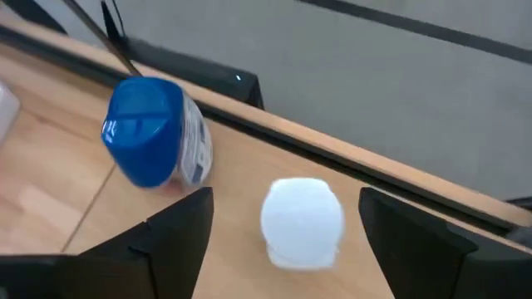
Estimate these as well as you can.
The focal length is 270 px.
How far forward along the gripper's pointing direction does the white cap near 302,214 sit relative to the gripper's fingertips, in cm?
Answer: 1.6 cm
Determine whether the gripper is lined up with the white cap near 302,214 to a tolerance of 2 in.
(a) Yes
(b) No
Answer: (a) Yes
